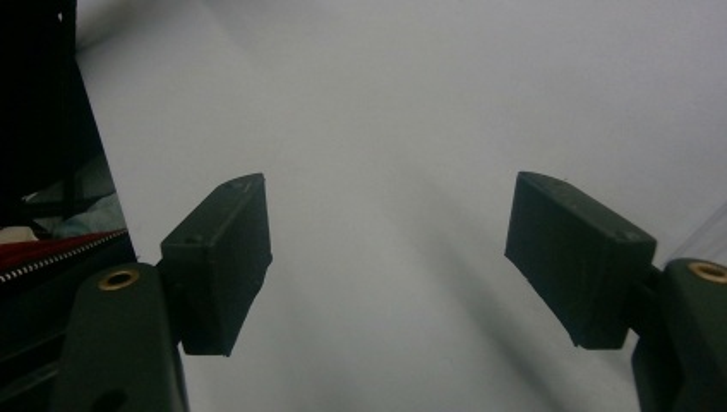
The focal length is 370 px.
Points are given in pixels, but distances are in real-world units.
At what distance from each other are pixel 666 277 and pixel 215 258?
0.273 feet

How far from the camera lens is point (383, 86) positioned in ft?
0.703

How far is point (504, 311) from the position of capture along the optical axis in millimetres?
138

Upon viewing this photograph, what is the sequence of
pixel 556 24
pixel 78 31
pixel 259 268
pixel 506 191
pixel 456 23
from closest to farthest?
1. pixel 259 268
2. pixel 506 191
3. pixel 556 24
4. pixel 456 23
5. pixel 78 31

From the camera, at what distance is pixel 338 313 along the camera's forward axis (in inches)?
6.25

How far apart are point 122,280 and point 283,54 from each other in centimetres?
22.5

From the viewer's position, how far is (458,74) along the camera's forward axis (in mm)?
200

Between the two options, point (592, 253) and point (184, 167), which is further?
point (184, 167)

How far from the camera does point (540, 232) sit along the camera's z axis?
91mm

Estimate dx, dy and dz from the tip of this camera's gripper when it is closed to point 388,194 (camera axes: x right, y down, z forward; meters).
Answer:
(0.003, -0.012, 0.066)

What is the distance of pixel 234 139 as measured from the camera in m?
0.235

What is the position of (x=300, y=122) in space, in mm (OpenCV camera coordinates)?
(-37, -49, 222)

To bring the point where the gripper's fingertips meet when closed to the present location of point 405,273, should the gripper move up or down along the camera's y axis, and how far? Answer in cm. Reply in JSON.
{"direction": "down", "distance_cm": 2.2}

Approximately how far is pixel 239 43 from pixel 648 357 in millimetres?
306

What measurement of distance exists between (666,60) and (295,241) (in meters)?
0.187

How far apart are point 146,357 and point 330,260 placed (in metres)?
0.120

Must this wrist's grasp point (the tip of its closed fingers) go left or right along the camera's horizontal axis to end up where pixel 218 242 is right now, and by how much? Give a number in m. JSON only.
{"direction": "left", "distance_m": 0.037}

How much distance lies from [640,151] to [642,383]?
11.5 centimetres

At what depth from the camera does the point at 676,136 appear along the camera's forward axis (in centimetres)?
14.7

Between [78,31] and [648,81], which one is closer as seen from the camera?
[648,81]

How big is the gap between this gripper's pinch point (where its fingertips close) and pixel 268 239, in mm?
36

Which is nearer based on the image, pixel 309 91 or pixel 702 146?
pixel 702 146

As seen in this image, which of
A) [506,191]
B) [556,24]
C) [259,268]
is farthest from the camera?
[556,24]

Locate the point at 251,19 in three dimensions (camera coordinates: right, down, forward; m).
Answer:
(-0.090, -0.150, 0.299)

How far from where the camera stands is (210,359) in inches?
6.62

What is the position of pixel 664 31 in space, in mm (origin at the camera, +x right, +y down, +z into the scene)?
(140, -81, 172)

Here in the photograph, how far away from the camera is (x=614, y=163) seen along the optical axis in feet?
0.493
